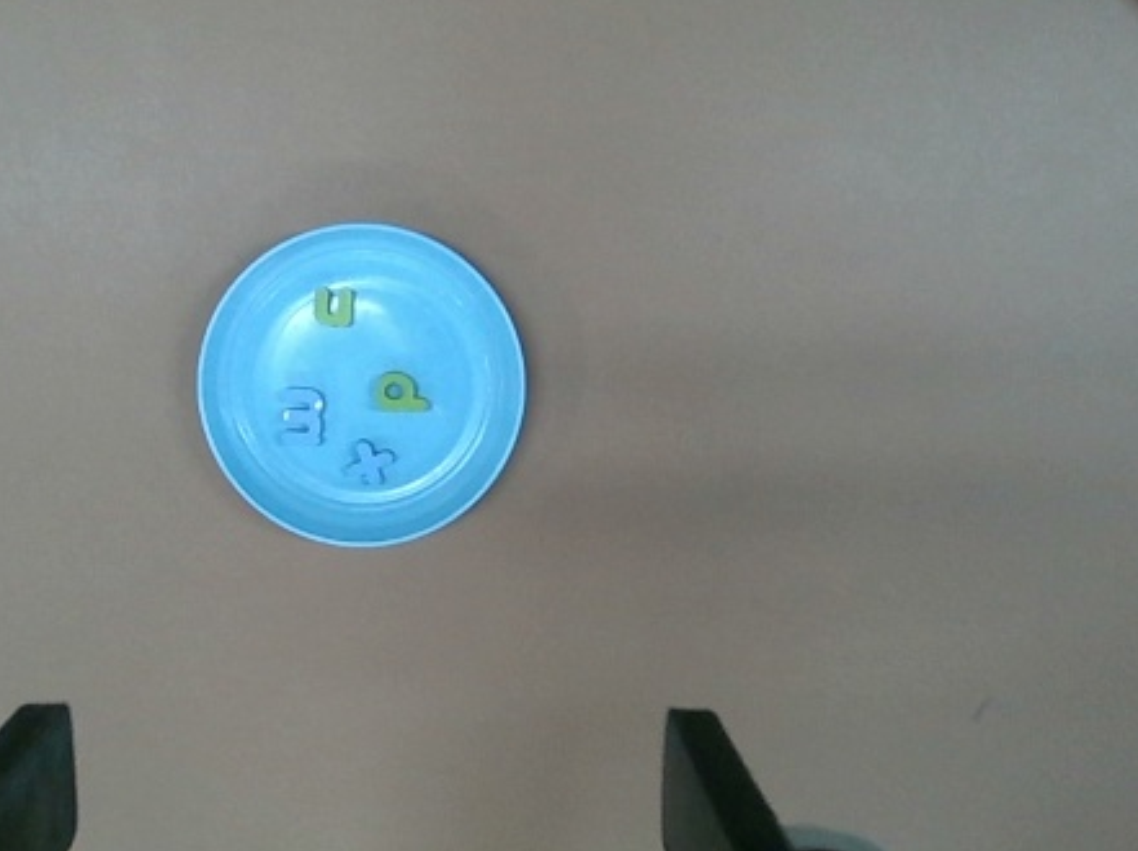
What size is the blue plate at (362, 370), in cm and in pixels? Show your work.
Real size ≈ 19.9 cm
Opposite edges: (199, 385), (525, 385)
Size in pixels = 525 − 199 = 326 px
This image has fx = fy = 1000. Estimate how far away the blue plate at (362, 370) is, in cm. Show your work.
Depth = focal length × real size ÷ size in pixels = 1000 × 19.9 ÷ 326 = 61.0 cm
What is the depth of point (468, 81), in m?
0.615
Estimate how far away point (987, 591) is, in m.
0.662
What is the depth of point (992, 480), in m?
0.653
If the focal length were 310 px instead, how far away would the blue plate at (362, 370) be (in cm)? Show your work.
Depth = focal length × real size ÷ size in pixels = 310 × 19.9 ÷ 326 = 18.9 cm
